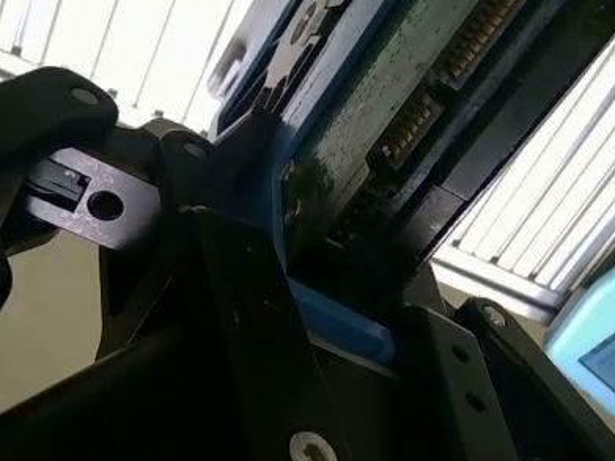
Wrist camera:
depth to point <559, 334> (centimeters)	55.1
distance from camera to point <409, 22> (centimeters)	11.7
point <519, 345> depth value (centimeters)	12.0
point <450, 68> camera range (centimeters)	10.6
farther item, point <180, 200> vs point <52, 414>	point <180, 200>
